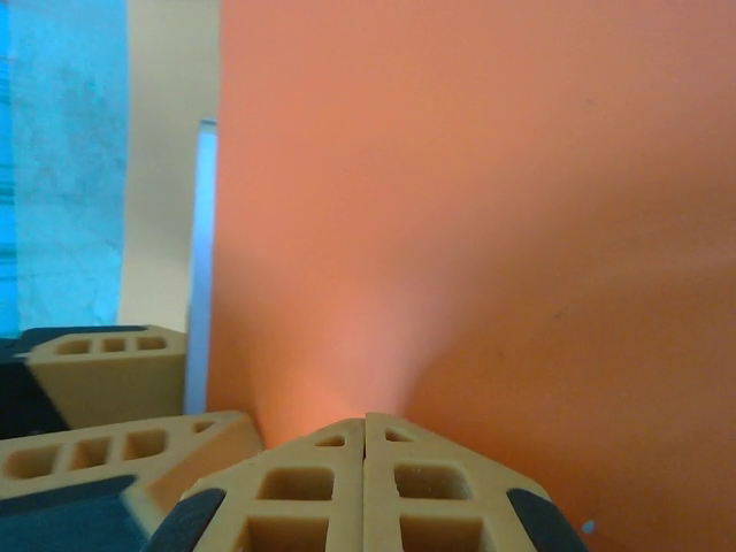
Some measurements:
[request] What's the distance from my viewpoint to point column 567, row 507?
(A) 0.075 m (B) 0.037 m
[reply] A
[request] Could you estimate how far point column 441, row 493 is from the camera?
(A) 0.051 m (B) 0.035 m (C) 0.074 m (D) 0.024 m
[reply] C
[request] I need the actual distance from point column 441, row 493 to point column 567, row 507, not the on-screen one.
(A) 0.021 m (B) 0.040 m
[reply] A
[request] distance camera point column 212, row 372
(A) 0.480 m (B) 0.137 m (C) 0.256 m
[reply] B
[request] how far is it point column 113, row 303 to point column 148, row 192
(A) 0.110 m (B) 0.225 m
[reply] A
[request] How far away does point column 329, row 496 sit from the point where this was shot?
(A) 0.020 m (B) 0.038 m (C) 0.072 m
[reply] C
